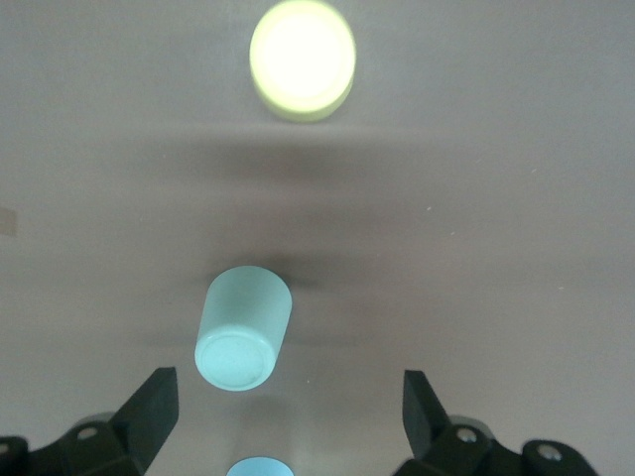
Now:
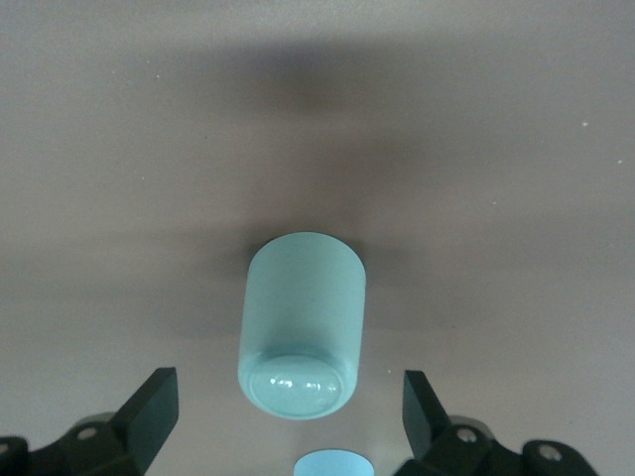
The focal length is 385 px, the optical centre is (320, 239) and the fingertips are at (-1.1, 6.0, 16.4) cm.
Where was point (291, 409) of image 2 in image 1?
[229, 381]
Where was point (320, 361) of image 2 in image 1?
[254, 345]
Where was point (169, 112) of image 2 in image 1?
[167, 179]
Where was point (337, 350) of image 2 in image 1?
[265, 338]
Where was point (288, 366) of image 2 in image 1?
[231, 346]
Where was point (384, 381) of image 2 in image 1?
[303, 389]
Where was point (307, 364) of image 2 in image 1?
[245, 346]
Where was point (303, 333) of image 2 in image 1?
[245, 324]
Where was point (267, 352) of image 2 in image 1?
[218, 335]
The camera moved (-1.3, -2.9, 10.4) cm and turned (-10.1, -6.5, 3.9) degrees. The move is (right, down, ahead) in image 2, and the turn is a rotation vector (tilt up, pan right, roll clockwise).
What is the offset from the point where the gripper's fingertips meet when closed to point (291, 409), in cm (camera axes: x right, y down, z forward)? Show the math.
In image 1: (229, 381)
Lens distortion: small
Corrected for the turn = (229, 381) rotated by (10.1, 6.5, -3.9) degrees = (284, 310)
Disparity in y = 310 - 409 = -99 px
Pixels from centre = 310 - 239 = 71 px
Depth = (focal length * move down - pixels from centre * move ahead) / disparity = (385 * (-2.9) - 71 * 10.4) / (-99) = (-1116.5 - 738.4) / (-99) = -1854.9 / (-99) = 18.7 cm
Right of the camera = (x - centre x) * depth / focal length = (291 - 320) * 18.7 / 385 = -1.4 cm
Down from the camera = (y - centre y) * depth / focal length = (409 - 239) * 18.7 / 385 = 8.3 cm
Offset = (right, down, depth) - fingertips = (-1.4, 8.3, 18.7) - (-1.1, 6.0, 16.4) = (-0.3, 2.3, 2.3) cm
Between the fingers? no
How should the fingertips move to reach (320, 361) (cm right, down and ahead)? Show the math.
In image 1: (254, 345)
Lens distortion: small
Corrected for the turn = (254, 345) rotated by (10.1, 6.5, -3.9) degrees = (305, 276)
Disparity in y = 276 - 361 = -85 px
Pixels from centre = 276 - 239 = 37 px
Depth = (focal length * move down - pixels from centre * move ahead) / disparity = (385 * (-2.9) - 37 * 10.4) / (-85) = (-1116.5 - 384.8) / (-85) = -1501.3 / (-85) = 17.7 cm
Right of the camera = (x - centre x) * depth / focal length = (320 - 320) * 17.7 / 385 = 0.0 cm
Down from the camera = (y - centre y) * depth / focal length = (361 - 239) * 17.7 / 385 = 5.6 cm
Offset = (right, down, depth) - fingertips = (0.0, 5.6, 17.7) - (-1.1, 6.0, 16.4) = (1.1, -0.4, 1.3) cm
Between the fingers? maybe
